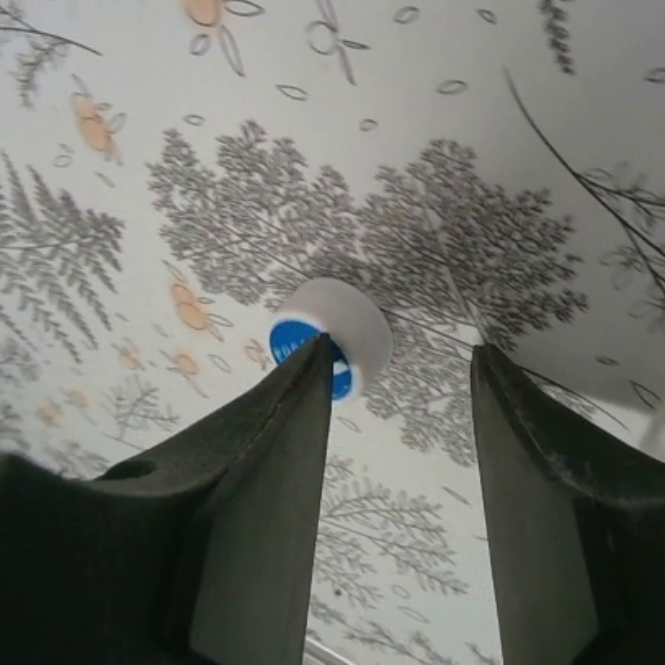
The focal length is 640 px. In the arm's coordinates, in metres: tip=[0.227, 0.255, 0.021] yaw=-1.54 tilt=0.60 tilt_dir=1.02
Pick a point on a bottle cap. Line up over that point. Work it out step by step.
Bottle cap: pixel (335, 325)
Going straight down, the gripper lands at: (420, 331)
Gap right in the image ~ -0.018 m
Gap up in the image ~ 0.002 m
Image right, in the arm's axes = (cos(yaw), sin(yaw)) = (cos(-1.54), sin(-1.54)) = (0.031, -1.000)
Image up, in the arm's axes = (-sin(yaw), cos(yaw)) = (1.000, 0.031)
Move = gap right * image right + gap up * image up = -0.018 * (0.031, -1.000) + 0.002 * (1.000, 0.031) = (0.001, 0.018) m
Target = tip + move = (0.227, 0.255) + (0.001, 0.018) = (0.228, 0.273) m
Length of the move = sqrt(0.001**2 + 0.018**2) = 0.018 m
Lined up to begin with (within 0.02 m)? 0.018 < 0.02, so yes
